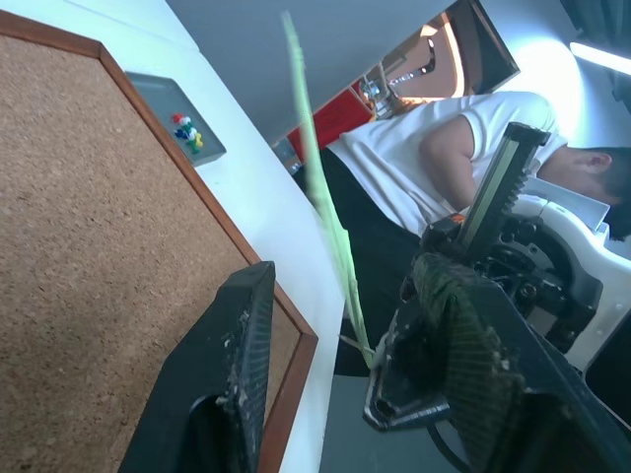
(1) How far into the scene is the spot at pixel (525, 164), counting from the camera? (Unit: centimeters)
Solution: 12.2
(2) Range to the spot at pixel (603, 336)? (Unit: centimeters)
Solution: 13.1
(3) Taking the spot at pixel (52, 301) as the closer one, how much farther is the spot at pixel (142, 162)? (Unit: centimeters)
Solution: 10.6
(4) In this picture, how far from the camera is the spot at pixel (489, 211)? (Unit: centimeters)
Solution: 13.2
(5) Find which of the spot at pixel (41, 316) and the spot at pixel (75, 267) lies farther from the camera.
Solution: spot at pixel (75, 267)
